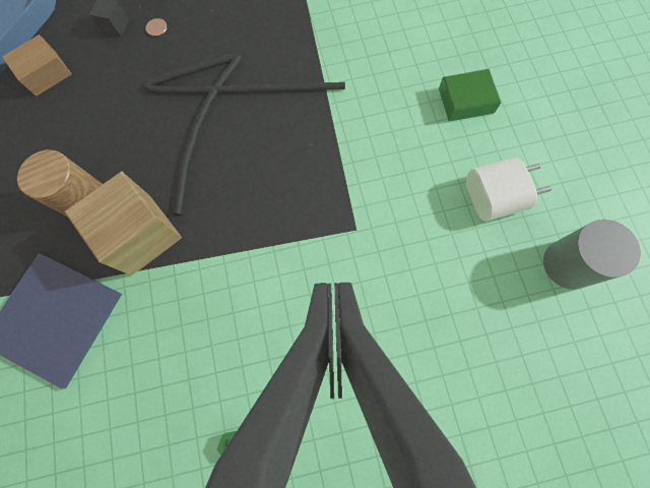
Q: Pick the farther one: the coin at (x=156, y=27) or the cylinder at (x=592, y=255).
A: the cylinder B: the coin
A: B: the coin
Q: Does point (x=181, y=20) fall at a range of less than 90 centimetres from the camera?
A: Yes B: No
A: A: Yes
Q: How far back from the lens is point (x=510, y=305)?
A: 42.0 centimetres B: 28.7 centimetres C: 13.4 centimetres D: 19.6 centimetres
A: B: 28.7 centimetres
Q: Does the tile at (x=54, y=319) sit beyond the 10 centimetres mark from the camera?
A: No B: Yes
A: B: Yes
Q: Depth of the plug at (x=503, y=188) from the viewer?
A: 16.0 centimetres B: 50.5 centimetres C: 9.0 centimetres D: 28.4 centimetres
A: D: 28.4 centimetres
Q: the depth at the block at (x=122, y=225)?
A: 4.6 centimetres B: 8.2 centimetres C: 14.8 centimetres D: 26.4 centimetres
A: D: 26.4 centimetres
